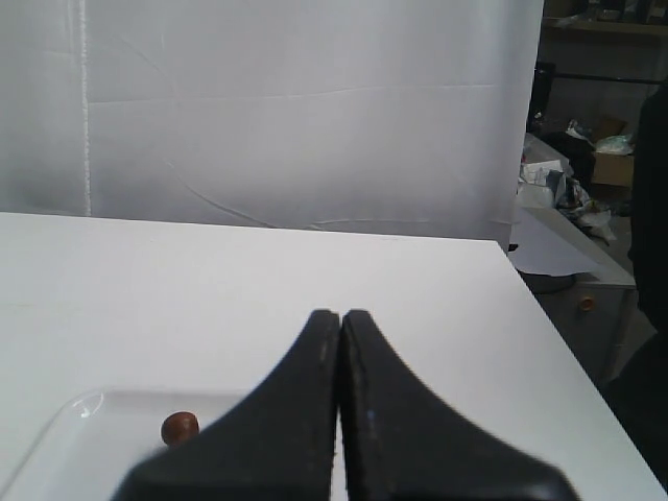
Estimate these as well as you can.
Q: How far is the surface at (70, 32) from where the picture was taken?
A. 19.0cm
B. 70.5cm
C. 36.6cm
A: B. 70.5cm
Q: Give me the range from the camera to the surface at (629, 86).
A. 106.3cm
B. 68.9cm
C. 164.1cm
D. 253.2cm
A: D. 253.2cm
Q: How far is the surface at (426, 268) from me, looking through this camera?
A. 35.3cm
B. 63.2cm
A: B. 63.2cm
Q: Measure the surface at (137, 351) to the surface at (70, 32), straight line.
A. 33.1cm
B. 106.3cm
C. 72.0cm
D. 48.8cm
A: D. 48.8cm
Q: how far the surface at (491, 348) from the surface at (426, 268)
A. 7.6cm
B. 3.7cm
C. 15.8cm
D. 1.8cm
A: C. 15.8cm
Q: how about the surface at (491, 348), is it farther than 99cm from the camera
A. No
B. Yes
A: A. No
